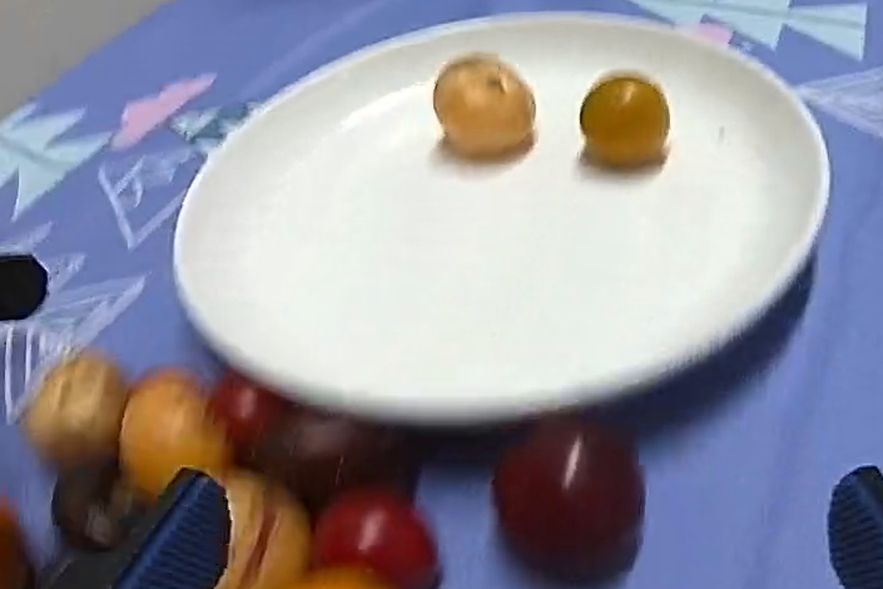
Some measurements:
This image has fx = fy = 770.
> the smaller dark yellow fruit located at (624, 120), width
Give it in inches.
1.4 inches
> In three-dimensional space, how far apart are the dark red plum located at (571, 496) and the smaller dark yellow fruit located at (624, 120), in inches?
6.8 inches
> What gripper opening do I need for the pale orange fruit located at (486, 104), in inches?
1.8 inches
> Report the point-to-point distance between the pale orange fruit located at (486, 104) and the white plate located at (415, 296). Give it in inches.
3.8 inches
> Distance of the smaller dark yellow fruit located at (624, 120) from the lens, in inches?
12.1 inches
> Which of these two is further from the camera: the white plate, the pale orange fruit located at (486, 104)?
the pale orange fruit
